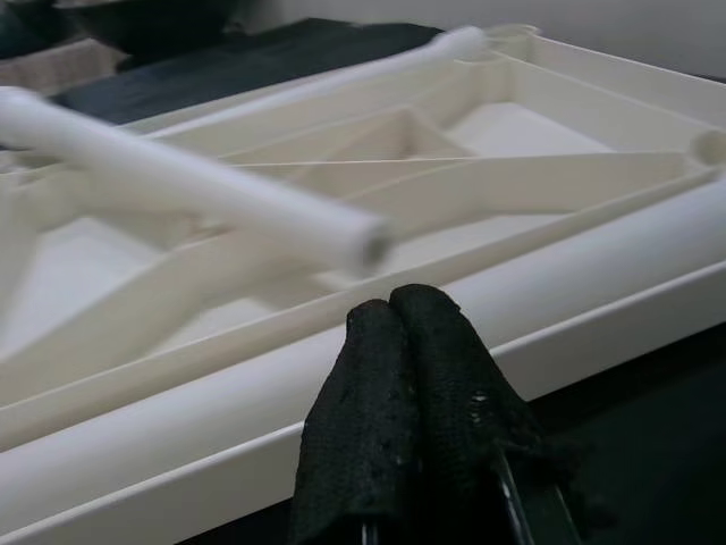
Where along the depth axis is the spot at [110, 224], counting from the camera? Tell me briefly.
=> The spot at [110, 224] sits 27.8 centimetres from the camera.
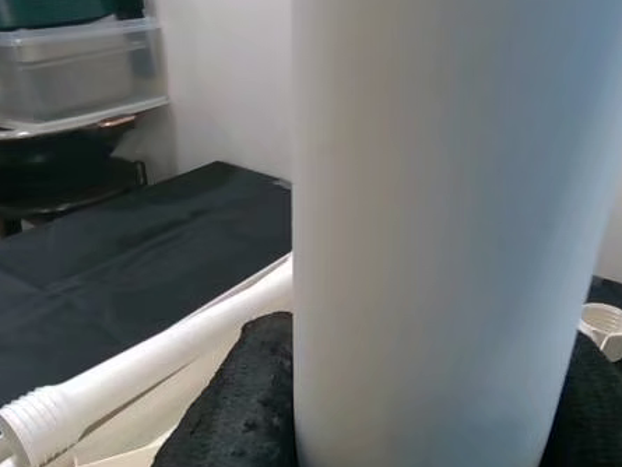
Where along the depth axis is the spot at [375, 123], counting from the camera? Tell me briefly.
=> The spot at [375, 123] sits 5.6 centimetres from the camera.
